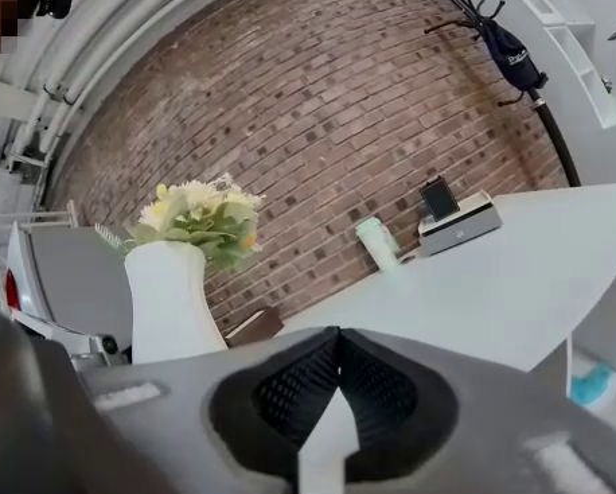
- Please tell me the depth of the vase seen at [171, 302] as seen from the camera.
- The depth of the vase seen at [171, 302] is 15.3 centimeters.
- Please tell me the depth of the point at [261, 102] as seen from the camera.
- The depth of the point at [261, 102] is 76.6 centimeters.
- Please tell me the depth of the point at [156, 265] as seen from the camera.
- The depth of the point at [156, 265] is 15.8 centimeters.
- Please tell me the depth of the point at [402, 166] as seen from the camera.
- The depth of the point at [402, 166] is 71.1 centimeters.
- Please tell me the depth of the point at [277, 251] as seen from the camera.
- The depth of the point at [277, 251] is 84.6 centimeters.
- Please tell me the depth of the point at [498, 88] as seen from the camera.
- The depth of the point at [498, 88] is 55.4 centimeters.
